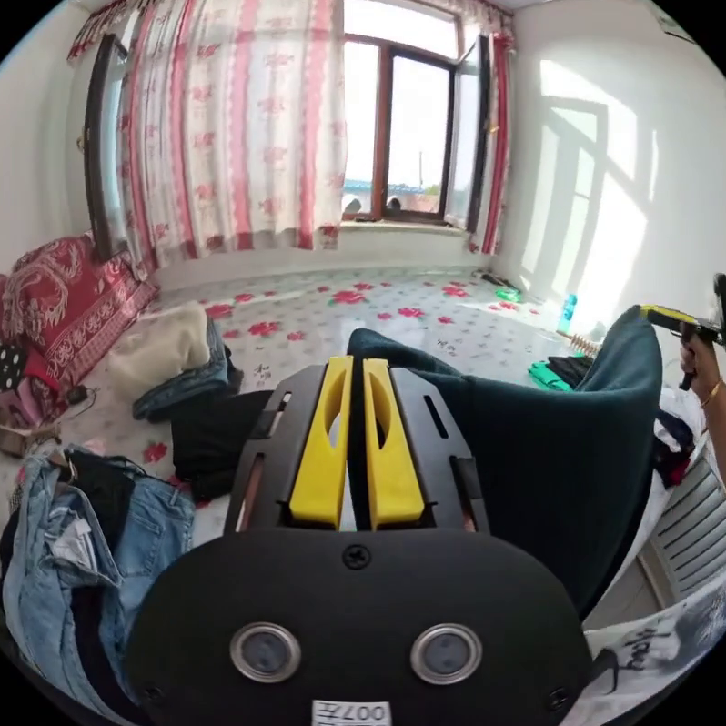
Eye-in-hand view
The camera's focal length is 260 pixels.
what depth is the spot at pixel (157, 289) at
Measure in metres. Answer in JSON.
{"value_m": 1.31}
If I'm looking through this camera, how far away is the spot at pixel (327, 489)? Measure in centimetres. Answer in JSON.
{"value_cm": 7}
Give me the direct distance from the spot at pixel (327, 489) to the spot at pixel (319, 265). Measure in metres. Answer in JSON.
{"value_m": 1.75}
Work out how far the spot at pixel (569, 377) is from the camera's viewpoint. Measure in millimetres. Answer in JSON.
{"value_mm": 767}
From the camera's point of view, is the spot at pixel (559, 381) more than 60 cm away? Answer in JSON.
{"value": true}
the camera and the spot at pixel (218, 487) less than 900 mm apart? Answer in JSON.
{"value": true}
